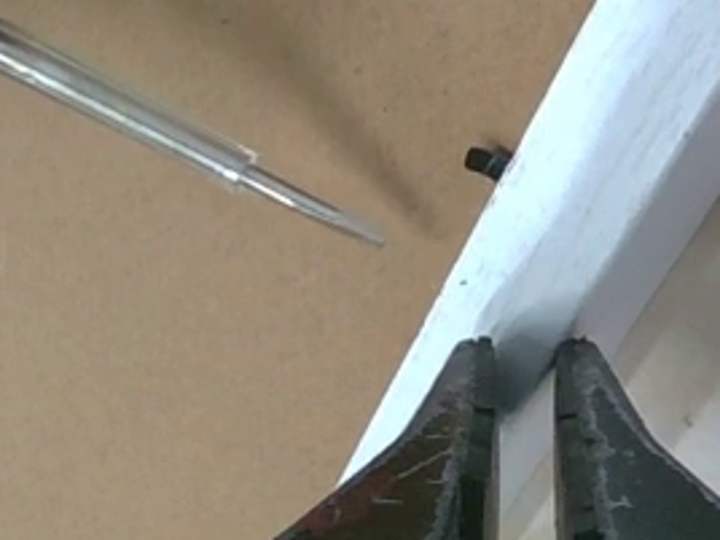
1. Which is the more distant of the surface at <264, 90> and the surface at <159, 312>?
surface at <159, 312>
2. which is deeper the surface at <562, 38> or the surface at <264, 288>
surface at <264, 288>
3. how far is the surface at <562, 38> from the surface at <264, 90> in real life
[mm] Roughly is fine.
53
